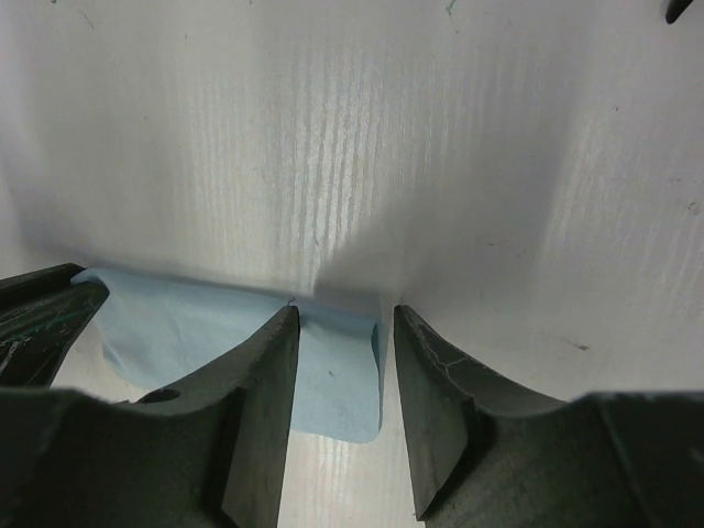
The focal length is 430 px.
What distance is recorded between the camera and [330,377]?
6.75 inches

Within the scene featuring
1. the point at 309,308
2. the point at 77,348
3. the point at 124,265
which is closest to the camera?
the point at 309,308

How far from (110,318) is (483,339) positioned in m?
0.165

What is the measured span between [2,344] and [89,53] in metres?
0.109

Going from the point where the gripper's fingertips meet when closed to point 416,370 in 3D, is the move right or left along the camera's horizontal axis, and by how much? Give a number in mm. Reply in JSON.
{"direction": "right", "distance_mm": 17}

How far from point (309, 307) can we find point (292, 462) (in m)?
0.087

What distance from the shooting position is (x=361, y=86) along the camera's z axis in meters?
0.126

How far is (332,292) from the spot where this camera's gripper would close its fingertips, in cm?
1.1

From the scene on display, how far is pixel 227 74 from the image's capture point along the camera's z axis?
137mm

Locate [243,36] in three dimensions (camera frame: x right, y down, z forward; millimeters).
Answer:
(-33, -70, 131)

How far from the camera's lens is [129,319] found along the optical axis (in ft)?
0.640

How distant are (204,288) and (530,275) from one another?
0.404 feet

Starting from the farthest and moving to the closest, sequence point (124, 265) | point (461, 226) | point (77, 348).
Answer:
point (77, 348) → point (124, 265) → point (461, 226)

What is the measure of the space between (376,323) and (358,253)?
0.028 metres

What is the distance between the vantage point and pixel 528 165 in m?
0.121

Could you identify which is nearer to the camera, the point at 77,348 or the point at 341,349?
the point at 341,349

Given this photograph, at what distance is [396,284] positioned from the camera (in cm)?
14.8

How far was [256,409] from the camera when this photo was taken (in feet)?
0.270

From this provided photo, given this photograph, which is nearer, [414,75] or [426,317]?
[414,75]

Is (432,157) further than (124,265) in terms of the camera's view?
No

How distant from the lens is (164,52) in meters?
0.141

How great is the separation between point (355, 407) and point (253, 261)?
2.82 inches

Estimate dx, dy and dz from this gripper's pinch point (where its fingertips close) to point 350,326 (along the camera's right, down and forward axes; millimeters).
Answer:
(1, 5, 8)

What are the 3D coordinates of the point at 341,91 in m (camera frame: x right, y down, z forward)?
(-0.003, -0.052, 0.129)

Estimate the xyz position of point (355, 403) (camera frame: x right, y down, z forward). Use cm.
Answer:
(0.2, 5.5, 17.3)

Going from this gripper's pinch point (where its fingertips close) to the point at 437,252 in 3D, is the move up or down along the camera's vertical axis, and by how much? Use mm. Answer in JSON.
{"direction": "up", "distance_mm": 21}

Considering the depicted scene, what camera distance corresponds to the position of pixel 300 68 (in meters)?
0.130
